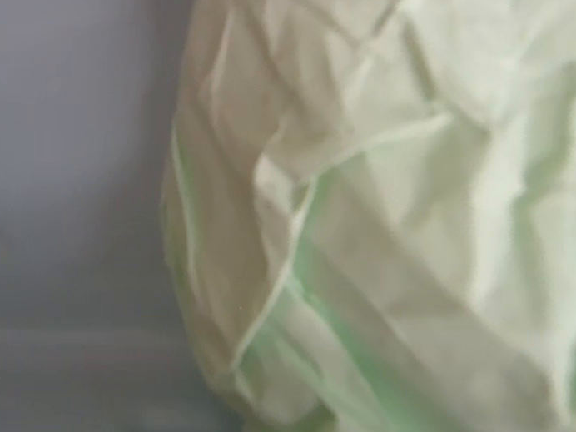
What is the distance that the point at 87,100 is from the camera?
0.090 meters

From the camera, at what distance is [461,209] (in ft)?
0.195

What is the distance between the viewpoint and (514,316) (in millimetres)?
63

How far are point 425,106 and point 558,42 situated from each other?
0.053 ft

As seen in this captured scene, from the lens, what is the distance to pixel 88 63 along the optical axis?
3.49 inches

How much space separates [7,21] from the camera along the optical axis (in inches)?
3.41

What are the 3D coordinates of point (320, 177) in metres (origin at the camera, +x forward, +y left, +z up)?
(0.059, -0.003, 0.004)

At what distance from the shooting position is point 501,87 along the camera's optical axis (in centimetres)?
6.0

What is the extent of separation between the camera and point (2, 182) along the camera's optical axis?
0.300ft

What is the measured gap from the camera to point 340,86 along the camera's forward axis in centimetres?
5.6

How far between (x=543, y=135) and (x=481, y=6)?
1.4 cm

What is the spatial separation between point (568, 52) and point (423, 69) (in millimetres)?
16

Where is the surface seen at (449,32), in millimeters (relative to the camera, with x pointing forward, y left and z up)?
(58, -16, 18)

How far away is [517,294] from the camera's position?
6.3 centimetres

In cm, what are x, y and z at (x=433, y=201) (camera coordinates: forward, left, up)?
(5.9, -1.4, 0.2)
